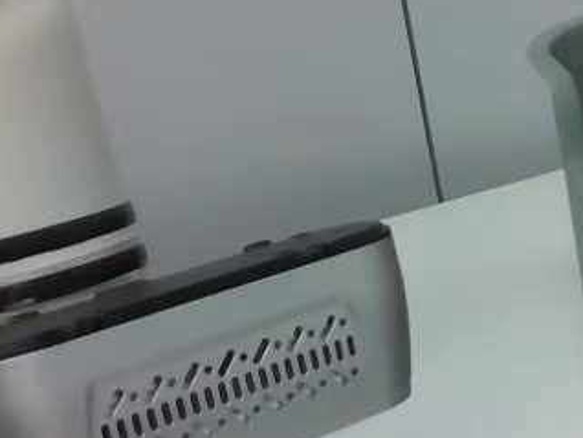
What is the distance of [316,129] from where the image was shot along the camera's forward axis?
854 mm

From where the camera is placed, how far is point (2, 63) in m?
0.297

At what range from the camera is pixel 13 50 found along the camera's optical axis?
0.298 metres

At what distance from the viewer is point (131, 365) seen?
0.274 metres

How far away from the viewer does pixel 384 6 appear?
0.819 meters

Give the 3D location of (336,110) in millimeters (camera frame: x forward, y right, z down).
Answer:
(849, 34, -83)

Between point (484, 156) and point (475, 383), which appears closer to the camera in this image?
point (475, 383)

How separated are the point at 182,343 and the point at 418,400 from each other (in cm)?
33.3

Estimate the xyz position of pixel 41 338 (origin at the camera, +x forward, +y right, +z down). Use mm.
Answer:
(270, -58, 28)

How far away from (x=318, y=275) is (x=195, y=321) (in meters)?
0.033

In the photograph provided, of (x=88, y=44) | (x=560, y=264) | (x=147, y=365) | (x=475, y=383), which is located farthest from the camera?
(x=88, y=44)

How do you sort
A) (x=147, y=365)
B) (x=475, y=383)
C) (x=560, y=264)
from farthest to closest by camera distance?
(x=560, y=264) → (x=475, y=383) → (x=147, y=365)

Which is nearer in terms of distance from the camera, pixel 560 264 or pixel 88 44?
pixel 560 264

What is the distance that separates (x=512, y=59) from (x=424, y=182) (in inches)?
4.67

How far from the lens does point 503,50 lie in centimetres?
83.8

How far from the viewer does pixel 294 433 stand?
29.3 centimetres

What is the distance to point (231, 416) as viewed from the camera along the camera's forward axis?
0.939 feet

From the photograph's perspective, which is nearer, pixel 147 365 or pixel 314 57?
pixel 147 365

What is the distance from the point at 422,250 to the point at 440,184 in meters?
0.146

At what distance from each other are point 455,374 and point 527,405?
5.3 centimetres

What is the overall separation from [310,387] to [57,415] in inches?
2.50

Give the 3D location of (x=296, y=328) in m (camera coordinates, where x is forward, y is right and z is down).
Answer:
(0.288, 0.001, 0.028)

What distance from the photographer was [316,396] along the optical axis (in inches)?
11.55
